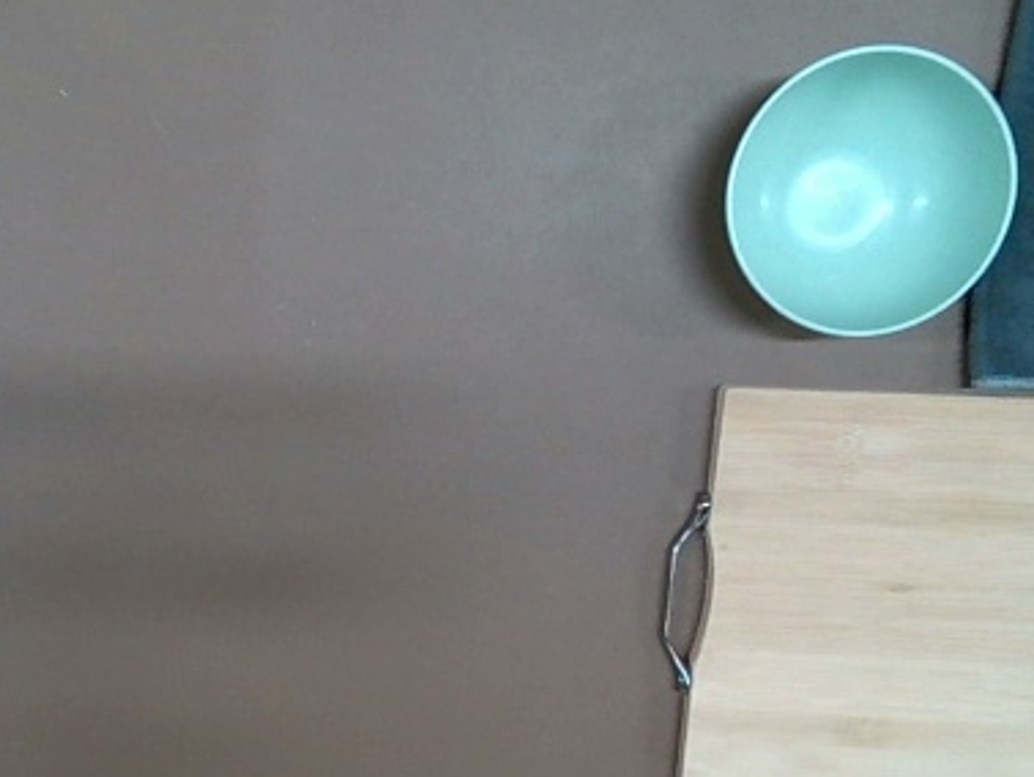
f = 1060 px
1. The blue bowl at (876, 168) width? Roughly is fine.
0.13m
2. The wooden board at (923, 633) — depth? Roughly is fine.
0.58m
